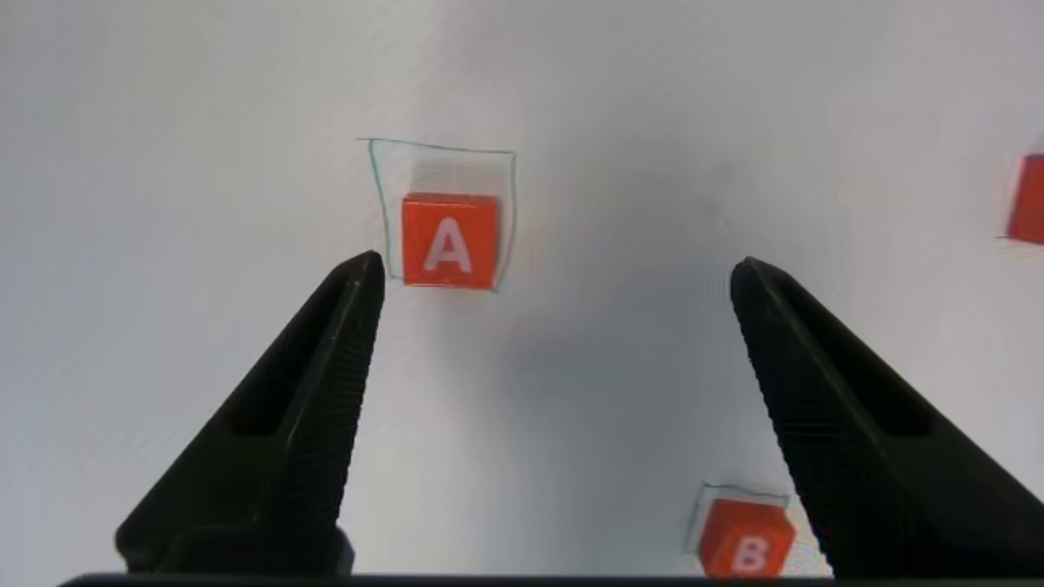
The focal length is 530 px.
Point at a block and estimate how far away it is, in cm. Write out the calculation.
Pixel: (447, 220)
Edge pixels: (403, 238), (496, 243)
Apparent span = √((496 - 403)² + (243 - 238)²) = 93 px
Actual span ≈ 3.0 cm
Depth = focal length · actual span / apparent span = 530 · 3.0 / 93 = 17.1 cm
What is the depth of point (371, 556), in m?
0.229
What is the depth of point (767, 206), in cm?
18.4
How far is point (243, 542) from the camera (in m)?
0.062
